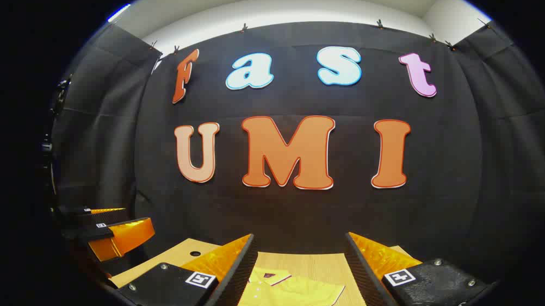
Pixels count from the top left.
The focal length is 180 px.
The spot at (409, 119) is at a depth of 56.4 centimetres.
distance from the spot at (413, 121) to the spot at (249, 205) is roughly 82.1 centimetres
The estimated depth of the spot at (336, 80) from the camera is 64.8 centimetres.
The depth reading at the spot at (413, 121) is 56.0 centimetres.
